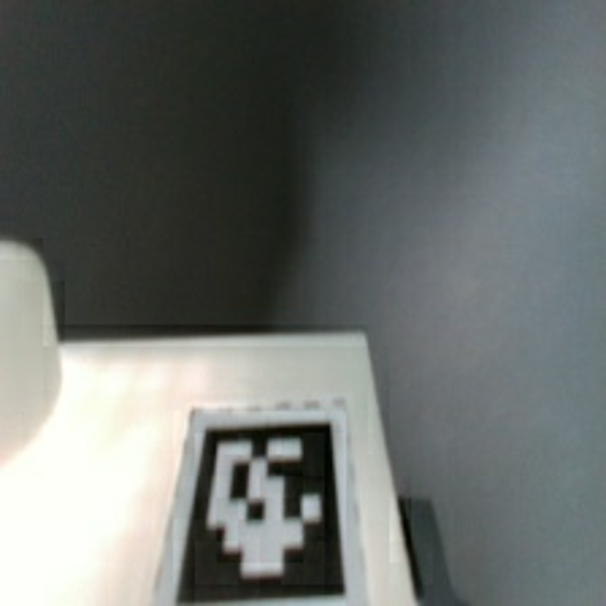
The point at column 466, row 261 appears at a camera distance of 11.3 centimetres.
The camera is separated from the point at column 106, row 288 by 11.1 centimetres.
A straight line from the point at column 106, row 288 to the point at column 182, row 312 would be 1.9 centimetres long.
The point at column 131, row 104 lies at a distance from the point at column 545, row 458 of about 12.9 centimetres.
